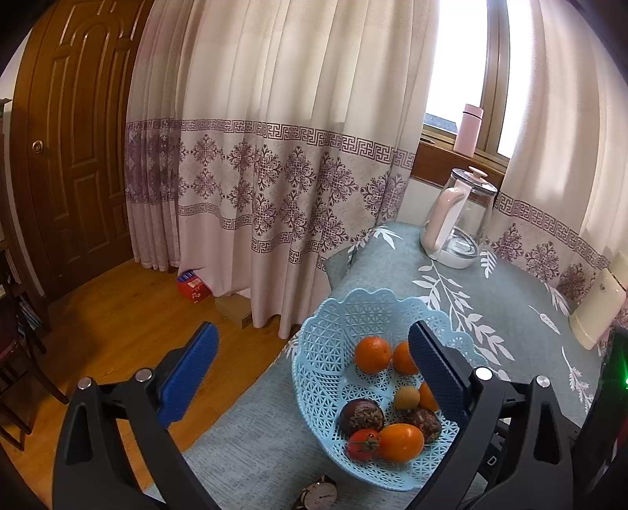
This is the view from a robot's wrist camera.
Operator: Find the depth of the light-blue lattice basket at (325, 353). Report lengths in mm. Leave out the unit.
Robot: 220
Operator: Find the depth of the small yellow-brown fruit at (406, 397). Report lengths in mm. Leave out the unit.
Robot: 184
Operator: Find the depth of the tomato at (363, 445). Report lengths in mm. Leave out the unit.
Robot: 129
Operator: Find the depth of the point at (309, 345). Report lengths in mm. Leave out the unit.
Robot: 201
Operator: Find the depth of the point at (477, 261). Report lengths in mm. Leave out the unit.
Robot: 488
